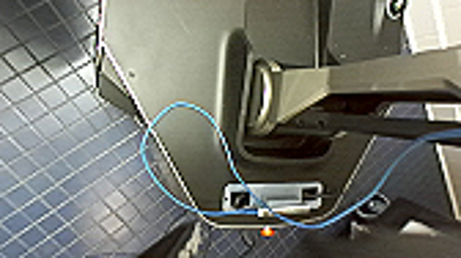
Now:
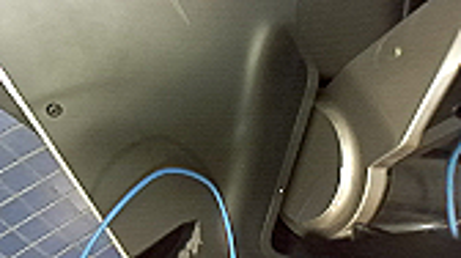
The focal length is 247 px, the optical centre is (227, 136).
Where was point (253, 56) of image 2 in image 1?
[223, 47]
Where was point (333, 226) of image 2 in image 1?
[267, 117]
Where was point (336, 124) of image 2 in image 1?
[262, 69]
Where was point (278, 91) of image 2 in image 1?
[236, 62]
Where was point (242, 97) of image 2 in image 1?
[220, 68]
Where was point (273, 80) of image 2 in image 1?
[234, 57]
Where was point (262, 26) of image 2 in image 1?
[225, 32]
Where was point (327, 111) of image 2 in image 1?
[259, 65]
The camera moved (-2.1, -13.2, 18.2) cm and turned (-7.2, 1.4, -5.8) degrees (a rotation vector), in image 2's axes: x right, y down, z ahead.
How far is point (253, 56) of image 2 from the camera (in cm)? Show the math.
In image 1: (223, 47)
Lens distortion: small
Without the rotation = (223, 47) rotated by (7.2, -1.4, 5.8) degrees = (228, 10)
Disparity in y = 10 − 56 = -46 px
Pixels from centre = 10 − 136 = -126 px
Depth = (focal length × move down − pixels from centre × move ahead) ÷ disparity = (247 × (-13.2) − (-126) × 18.2) ÷ (-46) = (-3260.4 − (-2293.2)) ÷ (-46) = -967.2 ÷ (-46) = 21.0 cm
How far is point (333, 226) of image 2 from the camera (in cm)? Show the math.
In image 1: (267, 117)
Lens distortion: small
Without the rotation = (267, 117) rotated by (7.2, -1.4, 5.8) degrees = (265, 89)
Disparity in y = 89 − 226 = -137 px
Pixels from centre = 89 − 136 = -47 px
Depth = (focal length × move down − pixels from centre × move ahead) ÷ disparity = (247 × (-13.2) − (-47) × 18.2) ÷ (-137) = (-3260.4 − (-855.4)) ÷ (-137) = -2405 ÷ (-137) = 17.6 cm
